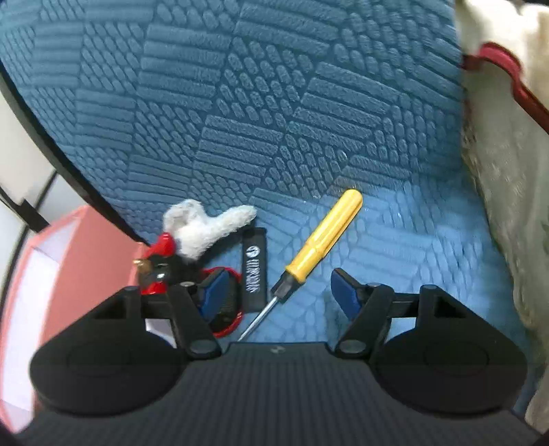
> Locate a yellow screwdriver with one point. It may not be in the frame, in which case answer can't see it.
[317, 245]
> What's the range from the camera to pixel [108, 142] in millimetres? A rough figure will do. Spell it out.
one hundred eighty-eight millimetres
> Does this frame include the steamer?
no
